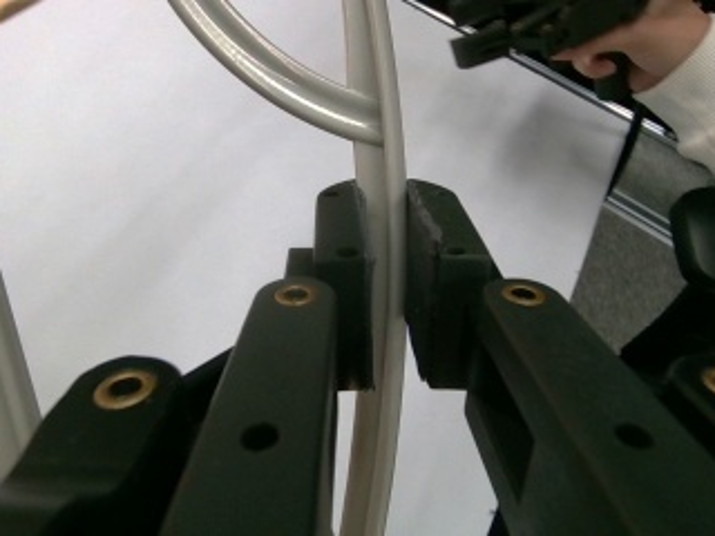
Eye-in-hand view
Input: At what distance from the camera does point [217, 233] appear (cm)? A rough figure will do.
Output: About 34 cm
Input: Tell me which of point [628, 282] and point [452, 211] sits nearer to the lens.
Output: Point [452, 211]
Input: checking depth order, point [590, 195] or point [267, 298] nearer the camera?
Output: Point [267, 298]
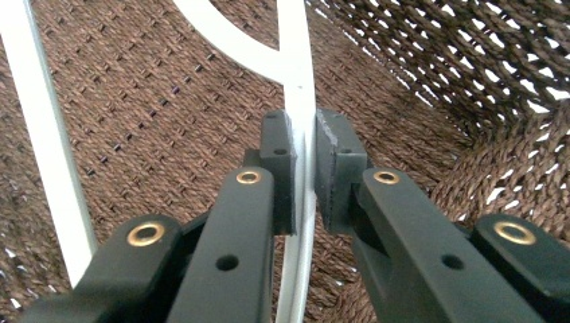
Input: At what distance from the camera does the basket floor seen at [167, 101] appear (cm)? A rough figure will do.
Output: About 21 cm
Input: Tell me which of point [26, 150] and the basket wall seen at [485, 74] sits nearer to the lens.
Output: The basket wall seen at [485, 74]
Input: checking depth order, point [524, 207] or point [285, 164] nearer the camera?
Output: Point [285, 164]
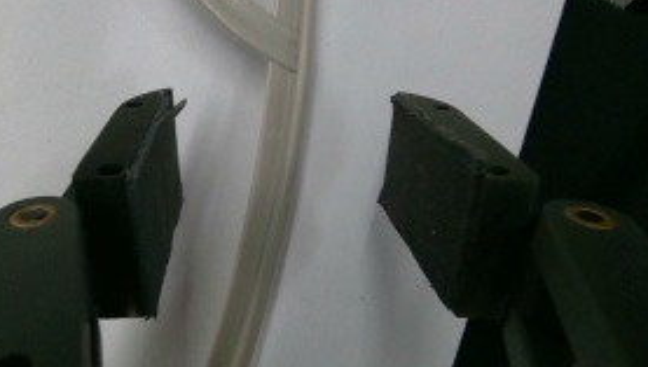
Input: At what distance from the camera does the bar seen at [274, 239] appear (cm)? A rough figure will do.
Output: About 12 cm
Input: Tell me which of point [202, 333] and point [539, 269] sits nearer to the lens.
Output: Point [539, 269]
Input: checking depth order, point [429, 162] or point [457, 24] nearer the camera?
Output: Point [429, 162]
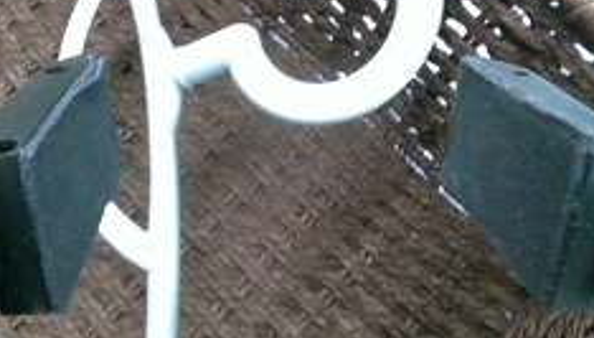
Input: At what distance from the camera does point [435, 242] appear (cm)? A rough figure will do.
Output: About 23 cm
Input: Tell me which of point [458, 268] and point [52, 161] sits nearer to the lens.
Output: Point [52, 161]
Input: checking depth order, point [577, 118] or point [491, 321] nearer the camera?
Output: Point [577, 118]
